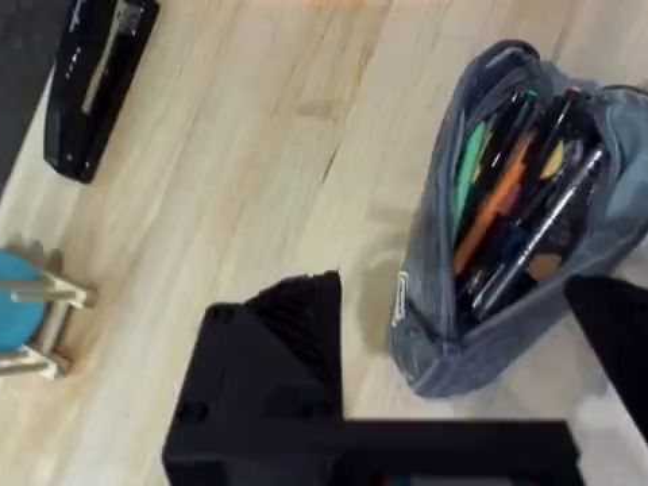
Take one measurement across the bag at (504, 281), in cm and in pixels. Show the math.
True size ≈ 21.5 cm
Edges: (459, 393), (586, 81)
Size in the image = √((586 - 459)² + (393 - 81)²) = 337 px
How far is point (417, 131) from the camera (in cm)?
38.1
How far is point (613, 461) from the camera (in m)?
0.323
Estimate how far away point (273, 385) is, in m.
0.135
